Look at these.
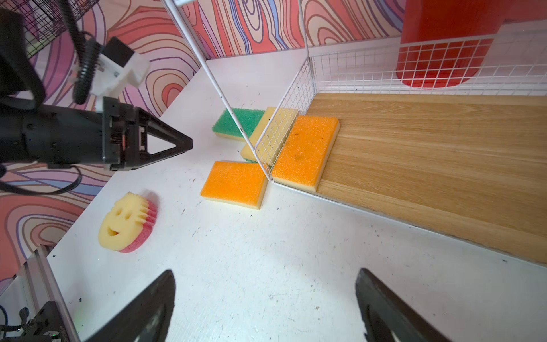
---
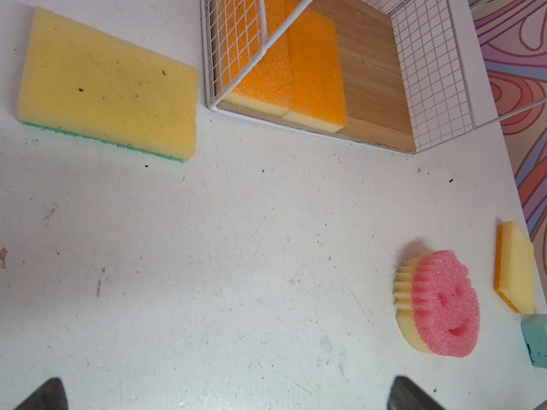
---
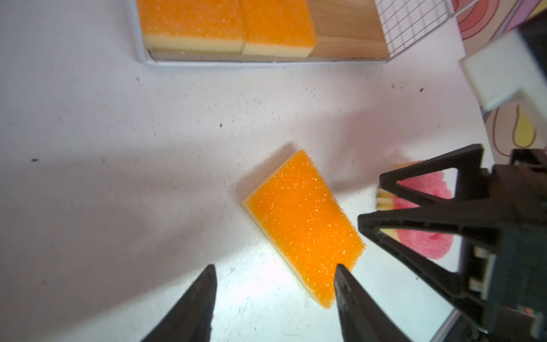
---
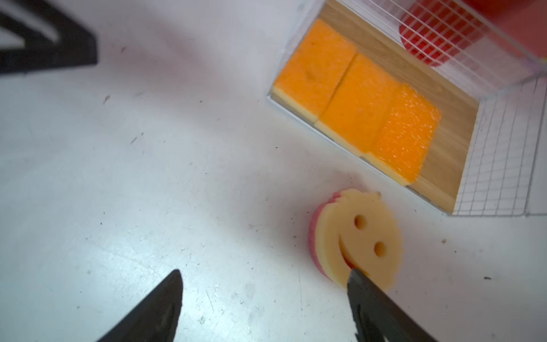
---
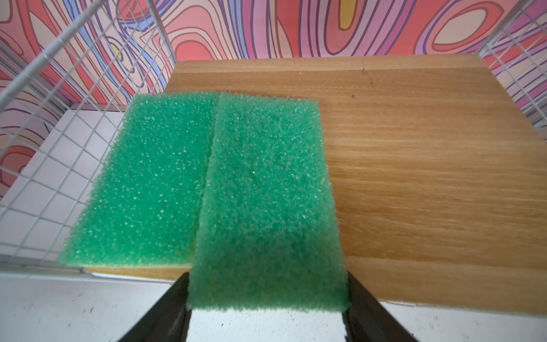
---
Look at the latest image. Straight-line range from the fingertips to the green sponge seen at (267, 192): 4.0 centimeters.
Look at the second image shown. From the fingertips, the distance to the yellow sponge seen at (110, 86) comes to 20.2 centimeters.
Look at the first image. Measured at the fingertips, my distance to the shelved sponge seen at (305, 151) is 21.7 centimeters.
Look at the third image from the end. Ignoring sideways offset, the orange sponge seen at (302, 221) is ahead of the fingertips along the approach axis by 6.7 centimeters.
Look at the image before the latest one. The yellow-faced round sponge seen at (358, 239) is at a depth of 20.6 centimeters.
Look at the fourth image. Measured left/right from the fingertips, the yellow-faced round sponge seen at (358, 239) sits 10.6 centimeters right.
